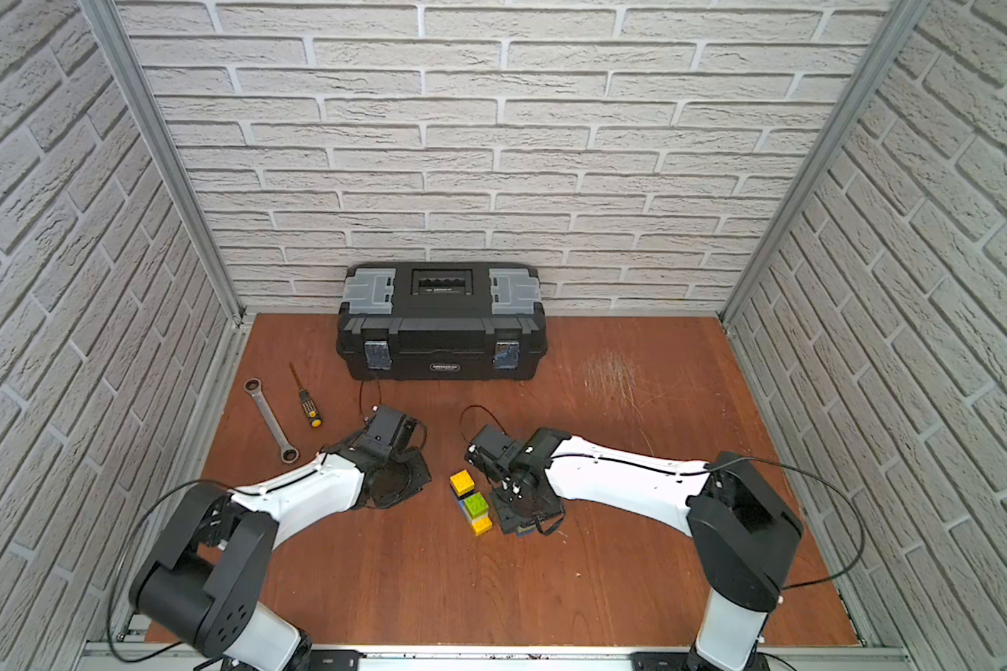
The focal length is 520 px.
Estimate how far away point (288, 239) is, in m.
1.116
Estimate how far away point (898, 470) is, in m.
0.785
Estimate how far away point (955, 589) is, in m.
0.699
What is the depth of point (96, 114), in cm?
78.3
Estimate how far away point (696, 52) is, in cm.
83.2
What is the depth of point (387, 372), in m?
1.032
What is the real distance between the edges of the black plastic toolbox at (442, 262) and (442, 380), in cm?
24.3
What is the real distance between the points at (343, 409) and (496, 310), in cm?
37.2
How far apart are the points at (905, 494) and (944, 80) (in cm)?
59.3
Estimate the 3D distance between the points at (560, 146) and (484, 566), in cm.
75.9
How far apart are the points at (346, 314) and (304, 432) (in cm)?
25.0
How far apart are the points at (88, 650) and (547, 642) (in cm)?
70.2
